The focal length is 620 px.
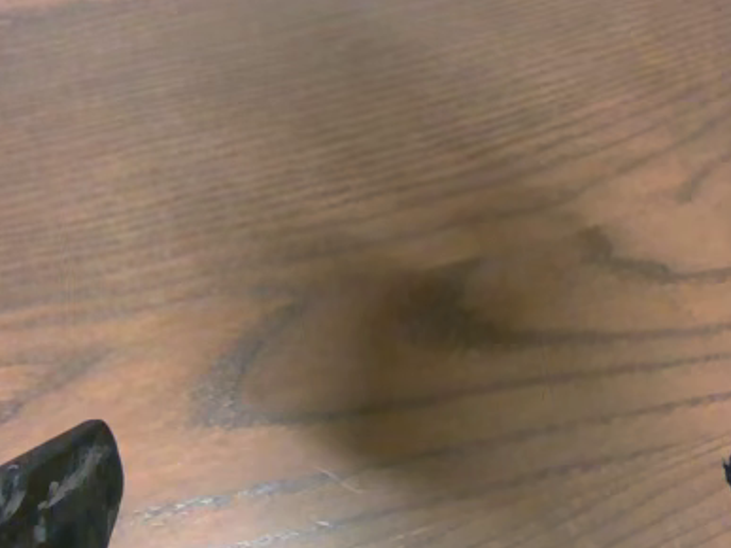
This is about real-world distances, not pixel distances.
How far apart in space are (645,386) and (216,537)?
17.5 cm

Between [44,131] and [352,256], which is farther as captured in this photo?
[44,131]

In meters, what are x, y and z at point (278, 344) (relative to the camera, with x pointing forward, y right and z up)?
(0.253, -0.035, -0.029)

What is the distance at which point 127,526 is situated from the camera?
0.760 ft

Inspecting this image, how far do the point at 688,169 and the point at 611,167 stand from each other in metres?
0.037

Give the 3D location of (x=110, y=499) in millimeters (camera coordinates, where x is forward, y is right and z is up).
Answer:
(95, -38, -34)

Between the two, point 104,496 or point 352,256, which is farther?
point 352,256

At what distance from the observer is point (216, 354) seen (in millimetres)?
252

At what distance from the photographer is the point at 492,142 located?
0.926 feet

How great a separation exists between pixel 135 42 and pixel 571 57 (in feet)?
0.712

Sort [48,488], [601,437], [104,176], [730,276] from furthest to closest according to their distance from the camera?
1. [104,176]
2. [730,276]
3. [601,437]
4. [48,488]

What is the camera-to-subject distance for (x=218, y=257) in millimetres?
267

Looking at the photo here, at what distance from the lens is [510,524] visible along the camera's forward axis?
22.6cm

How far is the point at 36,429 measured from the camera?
0.803 feet

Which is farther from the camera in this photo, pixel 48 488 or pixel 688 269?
pixel 688 269

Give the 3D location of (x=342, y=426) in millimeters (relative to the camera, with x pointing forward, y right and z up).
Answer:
(241, -8, -59)

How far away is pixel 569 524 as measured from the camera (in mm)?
225

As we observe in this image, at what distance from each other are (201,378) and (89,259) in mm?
73

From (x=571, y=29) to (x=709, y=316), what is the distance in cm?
15.9

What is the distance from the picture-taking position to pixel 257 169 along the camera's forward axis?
281 mm

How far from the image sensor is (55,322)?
260 mm

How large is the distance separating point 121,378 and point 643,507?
0.681 ft

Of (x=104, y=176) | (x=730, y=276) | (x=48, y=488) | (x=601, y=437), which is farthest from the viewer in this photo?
(x=104, y=176)
